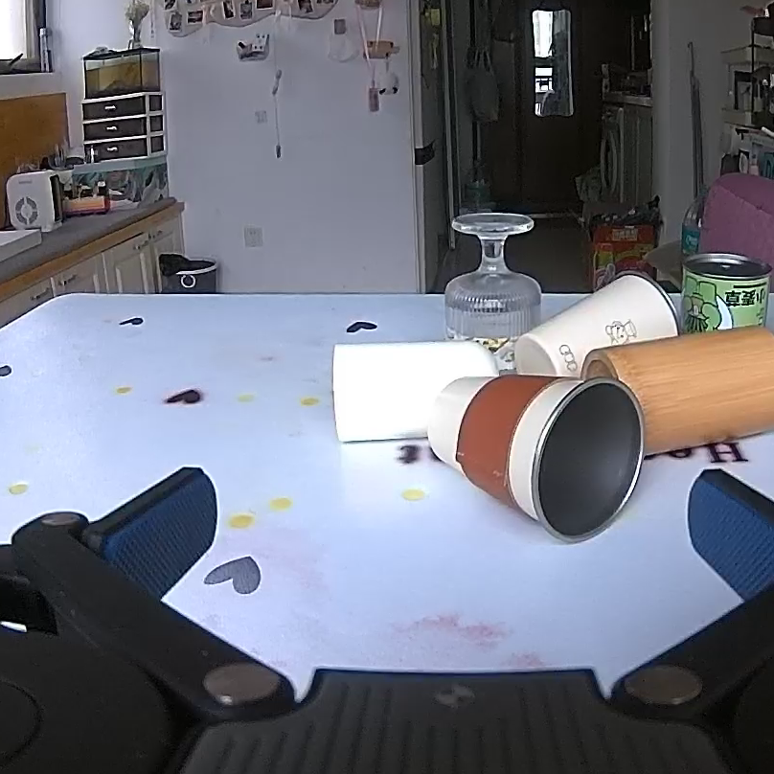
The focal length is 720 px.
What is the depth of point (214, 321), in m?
0.69
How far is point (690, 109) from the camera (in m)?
2.66
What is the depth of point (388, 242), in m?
3.04
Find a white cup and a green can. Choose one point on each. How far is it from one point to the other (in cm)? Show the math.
White cup: pixel (387, 389), depth ~ 42.9 cm
Green can: pixel (722, 285), depth ~ 51.4 cm
Offset across the image ~ 25.1 cm
Depth offset = 51.4 - 42.9 = 8.5 cm
Distance = sqrt(offset across the image**2 + depth offset**2) = sqrt(25.1**2 + 8.5**2) = 26.5 cm
